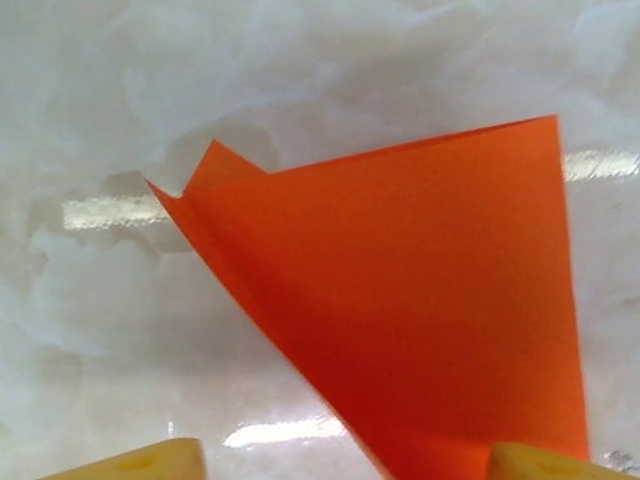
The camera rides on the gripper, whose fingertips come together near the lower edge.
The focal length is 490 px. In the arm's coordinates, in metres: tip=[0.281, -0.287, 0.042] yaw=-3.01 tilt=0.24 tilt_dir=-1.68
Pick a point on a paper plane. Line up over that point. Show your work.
Paper plane: at (439, 319)
Spot straight below the gripper: (340, 403)
Offset right in the image ≈ 0.023 m
Offset up in the image ≈ 0.021 m
Image right, in the arm's axes = (cos(yaw), sin(yaw)) = (cos(-3.01), sin(-3.01)) = (-0.991, -0.131)
Image up, in the arm's axes = (-sin(yaw), cos(yaw)) = (0.131, -0.991)
Move = offset right × image right + offset up × image up = 0.023 × (-0.991, -0.131) + 0.021 × (0.131, -0.991) = (-0.020, -0.024) m
Target = tip + move = (0.281, -0.287) + (-0.020, -0.024) = (0.261, -0.311) m
Distance to move = √((-0.020)² + (-0.024)²) = 0.031 m
Lined up already (within 0.02 m)? 0.031 ≥ 0.02, so no
